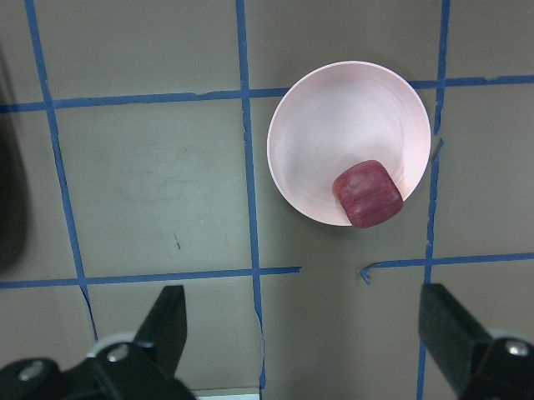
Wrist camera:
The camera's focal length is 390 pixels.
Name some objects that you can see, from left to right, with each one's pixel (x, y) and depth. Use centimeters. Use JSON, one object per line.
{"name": "white plate", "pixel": [340, 116], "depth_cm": 47.9}
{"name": "red apple", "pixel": [366, 192], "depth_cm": 43.4}

